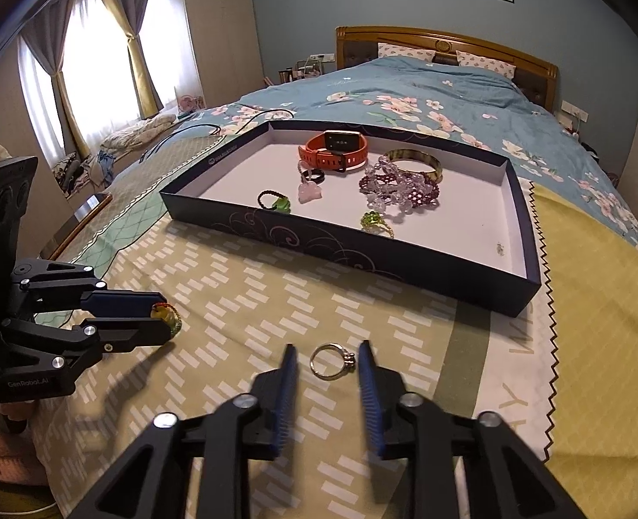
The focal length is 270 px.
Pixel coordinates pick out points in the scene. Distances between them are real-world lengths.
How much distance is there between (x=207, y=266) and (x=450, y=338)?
0.166 meters

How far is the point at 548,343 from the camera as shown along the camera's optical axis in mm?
110

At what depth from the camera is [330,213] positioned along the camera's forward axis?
8.18 inches

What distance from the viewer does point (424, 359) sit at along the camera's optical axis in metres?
0.119

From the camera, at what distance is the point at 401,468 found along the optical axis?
8.3cm

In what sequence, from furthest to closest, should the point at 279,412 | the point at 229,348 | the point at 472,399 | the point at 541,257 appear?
the point at 541,257
the point at 229,348
the point at 472,399
the point at 279,412

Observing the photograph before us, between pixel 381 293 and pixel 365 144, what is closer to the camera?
pixel 381 293

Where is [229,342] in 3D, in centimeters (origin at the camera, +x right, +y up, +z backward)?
(-5.0, -4.5, -13.7)

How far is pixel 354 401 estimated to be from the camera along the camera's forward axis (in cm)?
10.9

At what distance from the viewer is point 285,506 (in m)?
0.075

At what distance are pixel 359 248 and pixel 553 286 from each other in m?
0.151

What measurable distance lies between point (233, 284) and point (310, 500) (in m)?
0.133

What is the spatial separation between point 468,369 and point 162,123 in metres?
2.512

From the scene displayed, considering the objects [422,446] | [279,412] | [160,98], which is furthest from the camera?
[160,98]

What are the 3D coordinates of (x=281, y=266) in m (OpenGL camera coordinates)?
(-0.025, -0.004, -0.174)

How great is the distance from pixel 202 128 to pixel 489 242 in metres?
0.947

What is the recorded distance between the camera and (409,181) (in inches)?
8.33

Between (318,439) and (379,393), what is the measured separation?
44 millimetres

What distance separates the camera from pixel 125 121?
67.20 inches

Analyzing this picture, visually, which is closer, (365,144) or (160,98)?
(365,144)

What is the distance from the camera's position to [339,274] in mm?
164

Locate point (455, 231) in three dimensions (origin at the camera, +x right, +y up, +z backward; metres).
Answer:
(0.104, 0.024, -0.183)
